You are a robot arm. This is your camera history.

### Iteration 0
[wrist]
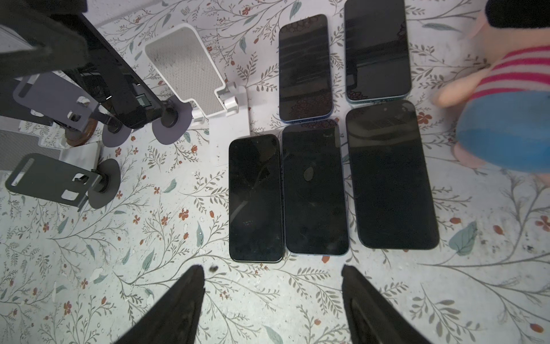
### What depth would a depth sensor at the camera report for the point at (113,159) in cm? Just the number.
35.6


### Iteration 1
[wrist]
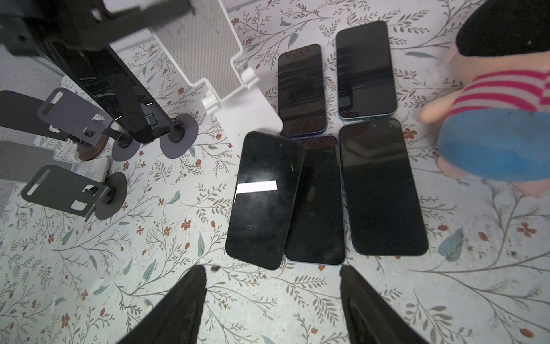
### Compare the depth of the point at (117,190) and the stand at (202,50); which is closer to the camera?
stand at (202,50)

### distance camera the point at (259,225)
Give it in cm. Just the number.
22.8

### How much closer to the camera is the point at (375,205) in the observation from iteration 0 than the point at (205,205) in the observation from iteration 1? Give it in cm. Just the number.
9.0

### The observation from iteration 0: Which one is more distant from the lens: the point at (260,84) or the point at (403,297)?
point at (260,84)


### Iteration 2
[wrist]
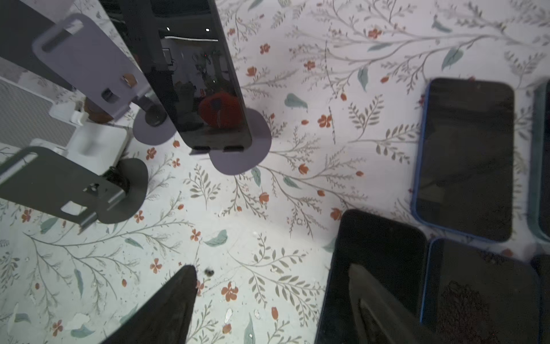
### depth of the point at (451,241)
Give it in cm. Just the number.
16.2

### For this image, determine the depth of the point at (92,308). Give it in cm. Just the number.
21.8


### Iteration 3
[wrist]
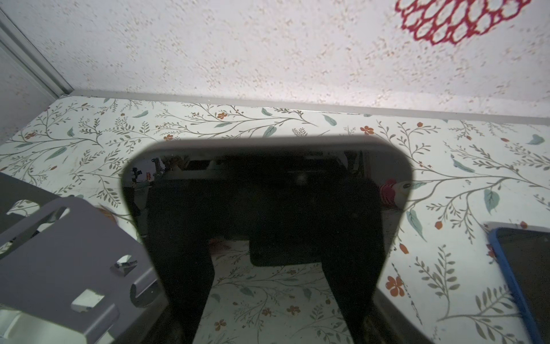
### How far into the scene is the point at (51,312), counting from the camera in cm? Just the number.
12.0

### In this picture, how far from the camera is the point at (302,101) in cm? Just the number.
36.9

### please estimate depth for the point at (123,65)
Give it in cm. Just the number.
38.3

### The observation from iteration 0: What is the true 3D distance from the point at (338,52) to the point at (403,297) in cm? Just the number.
27.8

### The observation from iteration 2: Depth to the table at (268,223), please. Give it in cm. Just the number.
20.6

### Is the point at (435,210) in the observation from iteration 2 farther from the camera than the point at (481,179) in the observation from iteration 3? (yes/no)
No.

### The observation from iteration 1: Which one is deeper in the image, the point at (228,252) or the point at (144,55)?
point at (144,55)

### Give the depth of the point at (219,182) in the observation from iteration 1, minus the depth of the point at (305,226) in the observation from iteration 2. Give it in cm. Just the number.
10.0

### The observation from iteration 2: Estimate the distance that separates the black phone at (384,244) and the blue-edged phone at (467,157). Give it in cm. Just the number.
10.9

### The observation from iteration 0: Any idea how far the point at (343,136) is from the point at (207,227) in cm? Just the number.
21.5

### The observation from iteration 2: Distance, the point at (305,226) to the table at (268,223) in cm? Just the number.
4.0

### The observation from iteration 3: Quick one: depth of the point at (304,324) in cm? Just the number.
16.6

